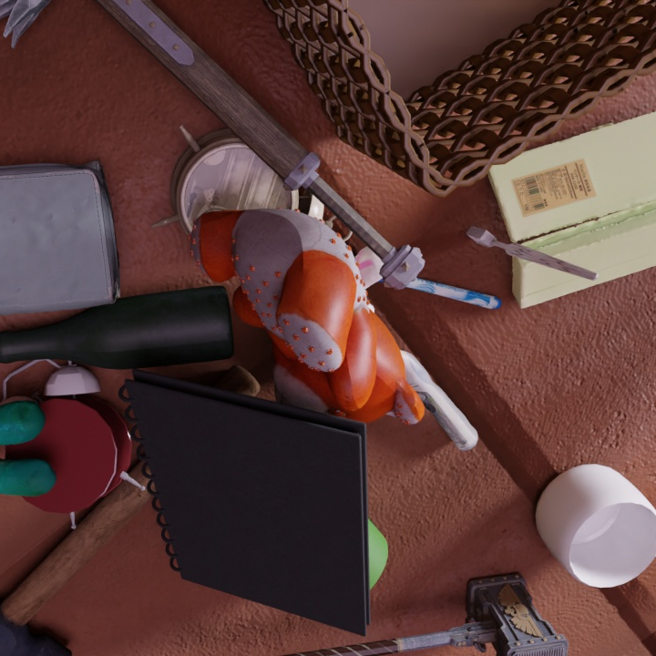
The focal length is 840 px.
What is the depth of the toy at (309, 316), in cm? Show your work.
Edge pixels: (198, 219), (422, 418)
True size parallel to the image plane ~ 19.6 cm
Size in the image = sqrt((422 - 198)**2 + (418 - 219)**2) = 300 px
Depth = focal length * true size / size in the image = 840 * 19.6 / 300 = 54.9 cm
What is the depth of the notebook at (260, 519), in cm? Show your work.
Edge pixels: (134, 371), (364, 634)
True size parallel to the image plane ~ 24.8 cm
Size in the image = sqrt((364 - 134)**2 + (634 - 371)**2) = 349 px
Depth = focal length * true size / size in the image = 840 * 24.8 / 349 = 59.7 cm
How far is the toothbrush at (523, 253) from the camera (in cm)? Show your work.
Edge pixels: (467, 230), (595, 279)
True size parallel to the image plane ~ 9.4 cm
Size in the image = sqrt((595 - 467)**2 + (279 - 230)**2) = 137 px
Depth = focal length * true size / size in the image = 840 * 9.4 / 137 = 57.6 cm
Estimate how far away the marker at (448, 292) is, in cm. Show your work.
Edge pixels: (410, 282), (500, 305)
True size parallel to the image plane ~ 7.4 cm
Size in the image = sqrt((500 - 410)**2 + (305 - 282)**2) = 93 px
Depth = focal length * true size / size in the image = 840 * 7.4 / 93 = 66.8 cm
